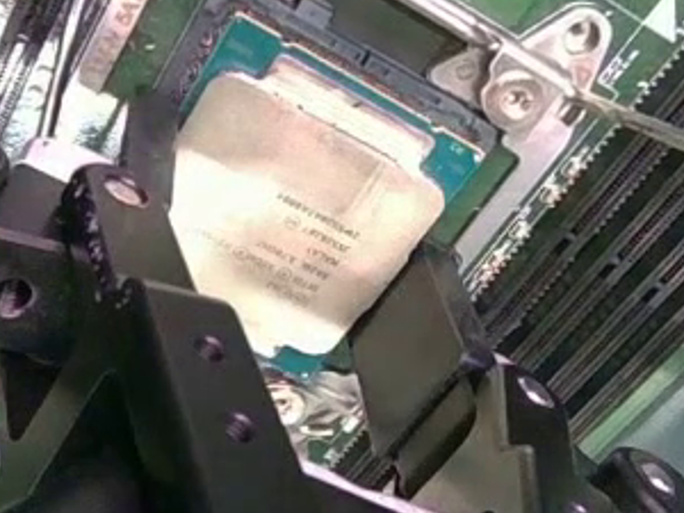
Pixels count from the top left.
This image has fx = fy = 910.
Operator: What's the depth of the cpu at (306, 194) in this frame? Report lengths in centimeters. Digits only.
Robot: 14.5
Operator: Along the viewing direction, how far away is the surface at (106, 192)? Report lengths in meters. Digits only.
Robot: 0.110
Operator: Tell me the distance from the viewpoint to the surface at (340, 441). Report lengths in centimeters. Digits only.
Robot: 18.6
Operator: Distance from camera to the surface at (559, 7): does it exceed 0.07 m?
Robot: Yes
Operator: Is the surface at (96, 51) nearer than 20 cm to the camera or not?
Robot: Yes
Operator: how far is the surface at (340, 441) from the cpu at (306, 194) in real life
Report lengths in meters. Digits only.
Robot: 0.063
